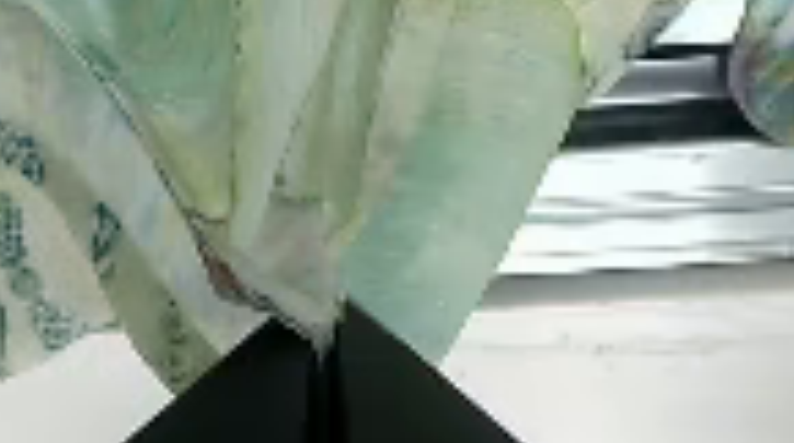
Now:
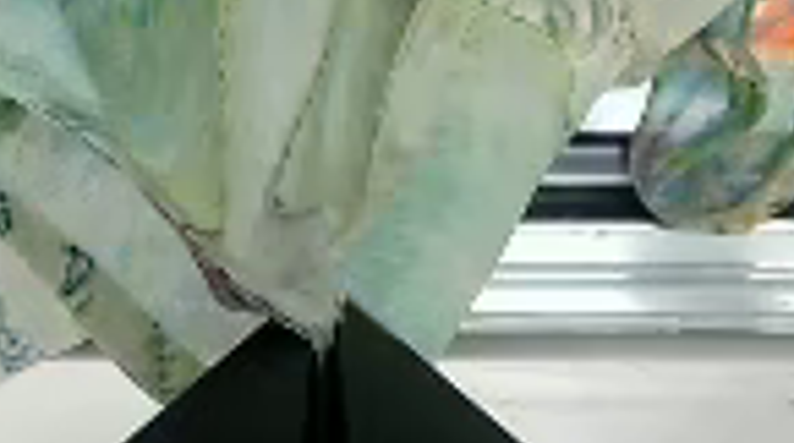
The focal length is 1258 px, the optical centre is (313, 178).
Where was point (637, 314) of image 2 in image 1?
[745, 242]
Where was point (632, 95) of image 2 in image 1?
[726, 0]
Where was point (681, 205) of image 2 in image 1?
[791, 118]
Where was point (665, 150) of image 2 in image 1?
[769, 57]
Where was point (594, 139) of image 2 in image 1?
[685, 51]
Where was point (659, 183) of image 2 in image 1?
[765, 94]
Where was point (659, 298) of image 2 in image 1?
[770, 222]
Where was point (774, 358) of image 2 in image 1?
out of view
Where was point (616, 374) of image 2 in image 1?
[723, 310]
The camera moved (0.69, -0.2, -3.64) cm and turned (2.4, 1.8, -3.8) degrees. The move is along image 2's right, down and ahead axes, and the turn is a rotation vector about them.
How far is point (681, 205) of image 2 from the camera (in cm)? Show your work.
Match in image 1: (791, 118)
Lens distortion: small
Corrected for the turn = (791, 118) rotated by (-2.4, -1.8, 3.8) degrees = (747, 201)
Disparity in x = 747 - 681 = 66 px
Pixels from centre = 747 - 313 = 434 px
Depth = (focal length * move right - pixels from centre * move ahead) / disparity = (1258 * 0.69 - 434 * (-3.64)) / 66 = (868.02 - (-1579.76)) / 66 = 2447.78 / 66 = 37.1 cm
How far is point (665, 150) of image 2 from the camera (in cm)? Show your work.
Match in image 1: (769, 57)
Lens distortion: small
Corrected for the turn = (769, 57) rotated by (-2.4, -1.8, 3.8) degrees = (729, 140)
Disparity in x = 729 - 665 = 64 px
Pixels from centre = 729 - 313 = 416 px
Depth = (focal length * move right - pixels from centre * move ahead) / disparity = (1258 * 0.69 - 416 * (-3.64)) / 64 = (868.02 - (-1514.24)) / 64 = 2382.26 / 64 = 37.2 cm
